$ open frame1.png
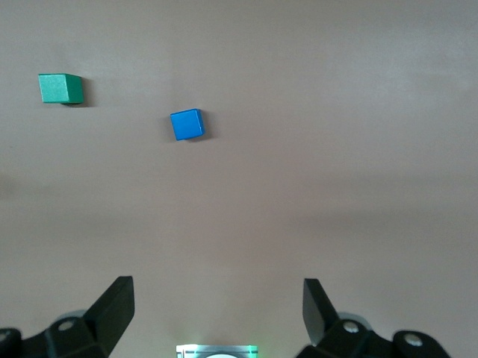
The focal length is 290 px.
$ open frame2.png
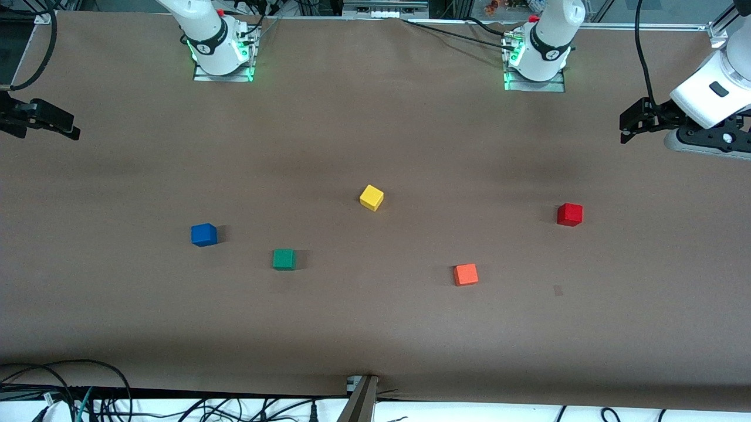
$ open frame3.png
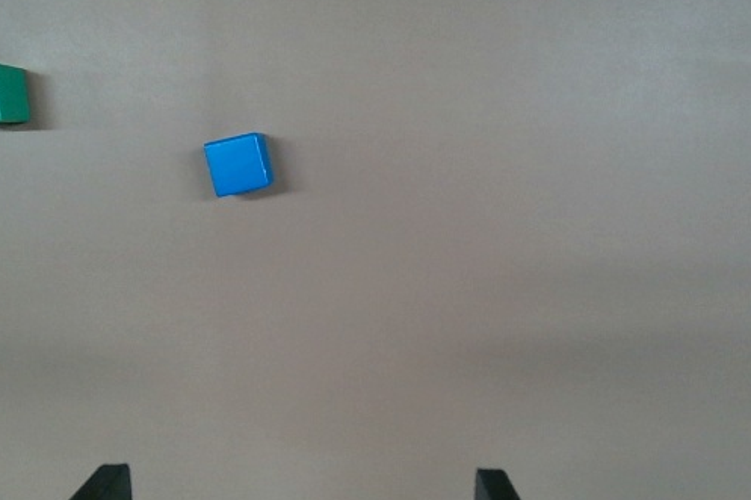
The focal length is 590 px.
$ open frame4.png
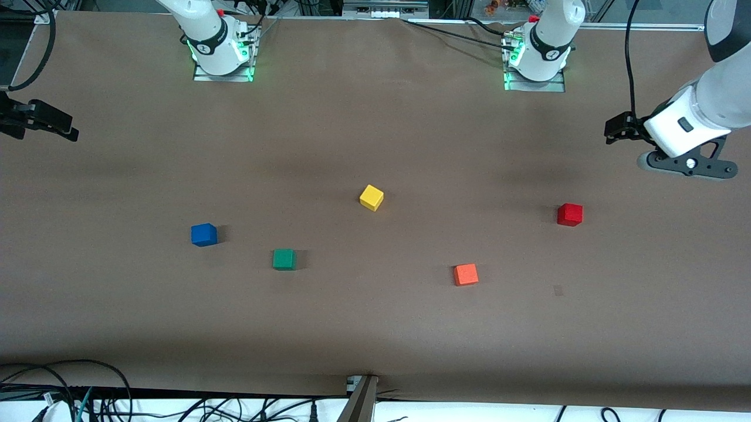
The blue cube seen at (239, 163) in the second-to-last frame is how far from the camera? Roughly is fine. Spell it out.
Five hundred twenty-seven millimetres.
